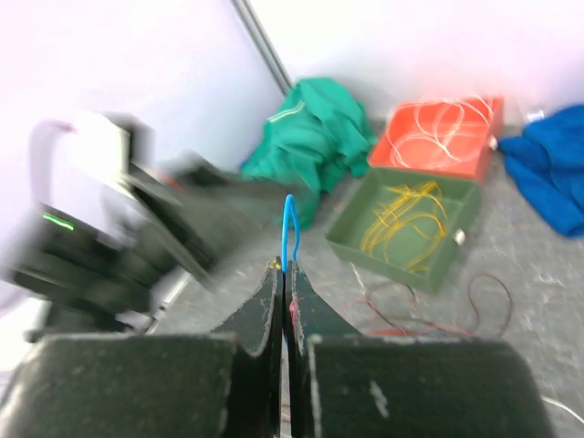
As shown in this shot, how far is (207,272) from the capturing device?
0.255m

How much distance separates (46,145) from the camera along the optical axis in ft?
2.088

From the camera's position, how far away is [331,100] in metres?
0.740

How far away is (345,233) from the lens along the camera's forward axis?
66.4 centimetres

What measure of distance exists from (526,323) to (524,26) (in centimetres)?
44.9

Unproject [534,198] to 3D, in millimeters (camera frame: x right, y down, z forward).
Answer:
(377, -33, 546)

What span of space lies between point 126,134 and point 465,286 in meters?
0.487

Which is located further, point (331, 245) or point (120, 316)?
point (331, 245)

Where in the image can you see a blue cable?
(288, 228)

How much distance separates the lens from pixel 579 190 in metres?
0.513

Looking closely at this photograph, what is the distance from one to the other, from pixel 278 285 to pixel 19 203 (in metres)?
0.701

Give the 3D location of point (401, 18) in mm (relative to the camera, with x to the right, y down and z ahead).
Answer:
(206, -371, 651)

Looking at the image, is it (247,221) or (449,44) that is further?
(449,44)

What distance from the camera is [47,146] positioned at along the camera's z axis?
637mm

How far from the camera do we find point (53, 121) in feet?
2.081

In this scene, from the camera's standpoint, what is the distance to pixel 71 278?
291 mm

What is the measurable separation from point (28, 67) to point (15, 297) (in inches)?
16.05

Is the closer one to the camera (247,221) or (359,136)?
(247,221)
